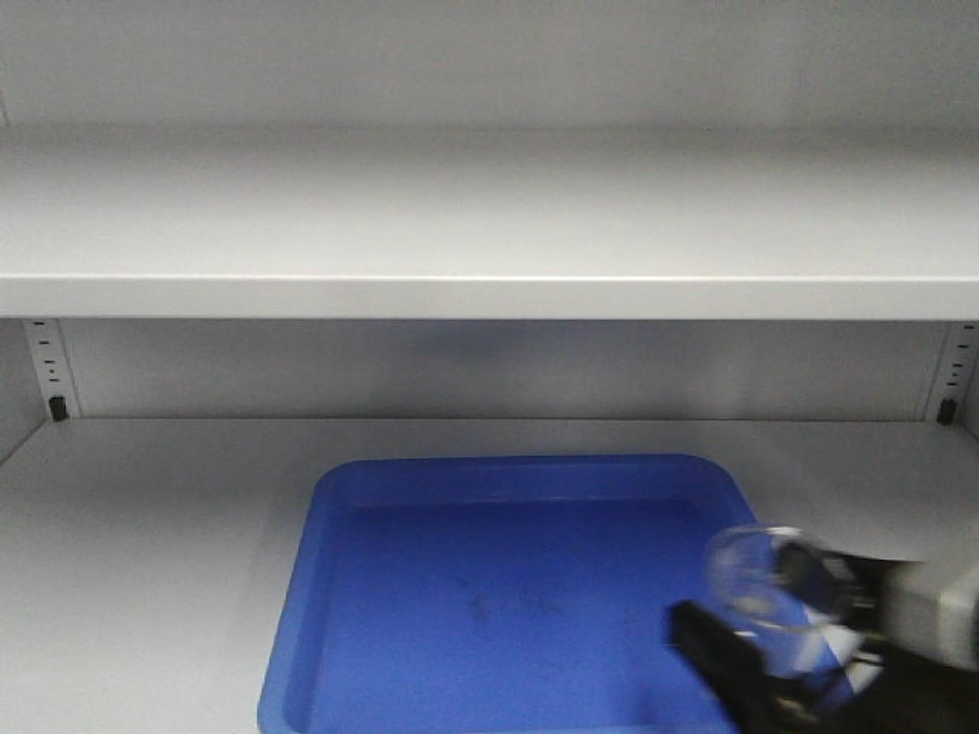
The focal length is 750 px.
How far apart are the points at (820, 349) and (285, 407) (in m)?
0.527
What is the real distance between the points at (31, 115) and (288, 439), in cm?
34.7
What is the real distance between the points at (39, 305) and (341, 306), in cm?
12.5
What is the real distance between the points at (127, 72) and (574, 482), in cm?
49.5
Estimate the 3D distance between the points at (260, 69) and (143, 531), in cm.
38.4
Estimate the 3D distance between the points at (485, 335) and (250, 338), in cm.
22.4
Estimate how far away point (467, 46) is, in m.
0.611
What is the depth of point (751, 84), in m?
0.626
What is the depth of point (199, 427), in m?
0.730
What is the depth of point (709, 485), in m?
0.611
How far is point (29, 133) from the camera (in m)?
0.628
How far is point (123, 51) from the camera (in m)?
0.608
